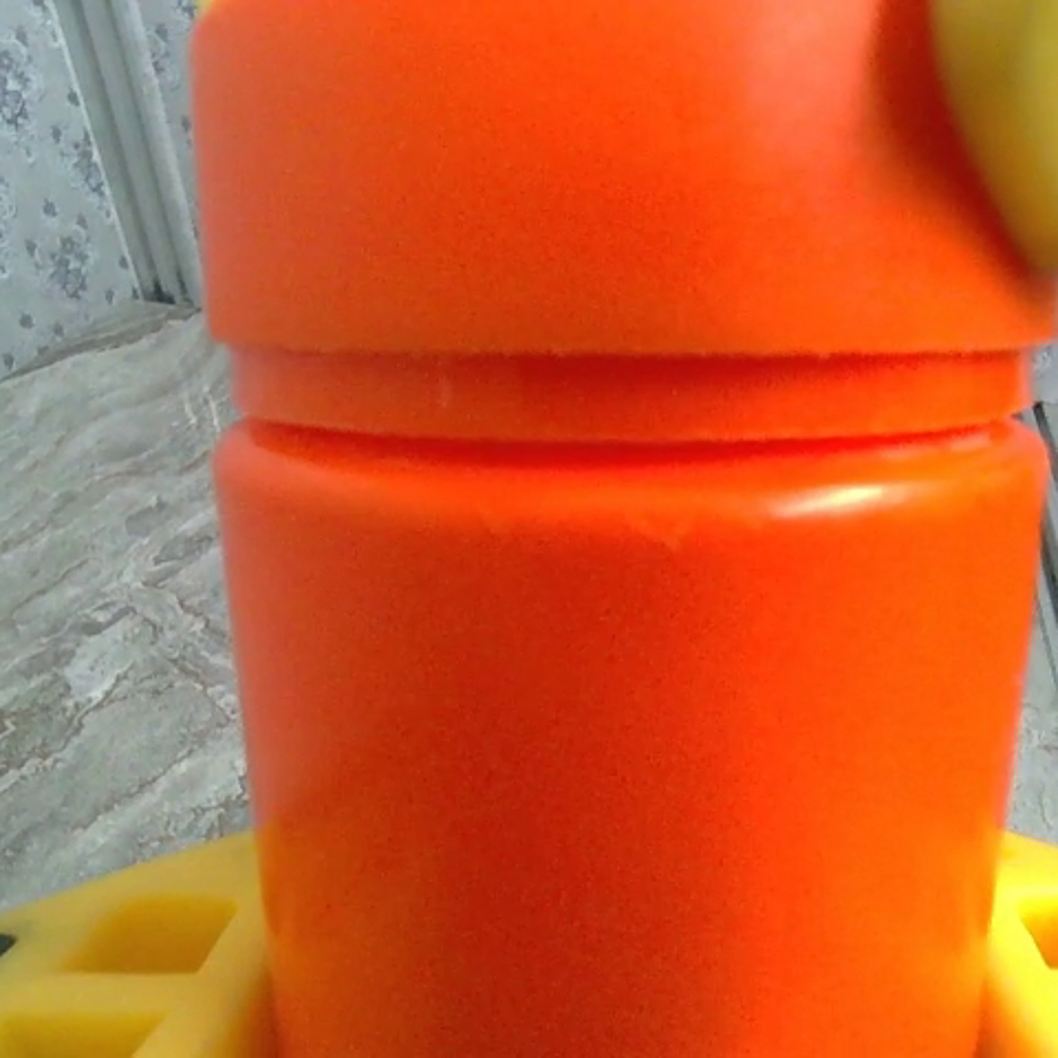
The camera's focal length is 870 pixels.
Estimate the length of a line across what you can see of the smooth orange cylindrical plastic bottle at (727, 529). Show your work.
Actual size ≈ 4.8 cm
Endpoints: (223, 529), (1037, 529)
Size in the image = 1037 - 223 = 814 px
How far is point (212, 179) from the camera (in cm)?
4.7
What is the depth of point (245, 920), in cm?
6.5
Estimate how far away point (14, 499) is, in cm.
51.1
